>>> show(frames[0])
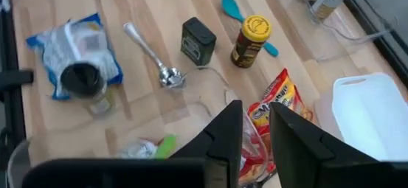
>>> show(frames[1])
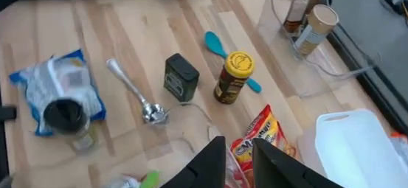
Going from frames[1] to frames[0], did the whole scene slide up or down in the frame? Up
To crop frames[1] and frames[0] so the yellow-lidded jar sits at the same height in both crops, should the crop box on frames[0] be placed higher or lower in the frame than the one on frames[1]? Higher
